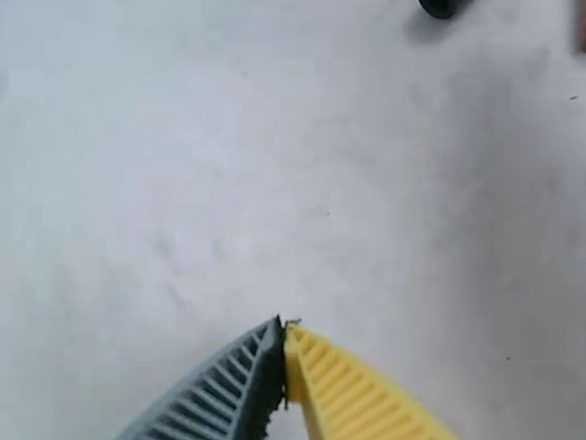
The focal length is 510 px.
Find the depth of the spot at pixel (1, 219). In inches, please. Close to 8.9 inches.
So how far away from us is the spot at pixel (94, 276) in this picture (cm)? 19.7 centimeters from the camera.
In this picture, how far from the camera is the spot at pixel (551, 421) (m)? Estimated at 0.131 meters.
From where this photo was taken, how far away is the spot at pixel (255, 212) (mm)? About 186 millimeters from the camera.
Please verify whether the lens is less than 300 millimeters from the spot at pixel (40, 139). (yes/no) yes
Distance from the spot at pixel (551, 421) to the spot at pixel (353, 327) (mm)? 60 millimeters
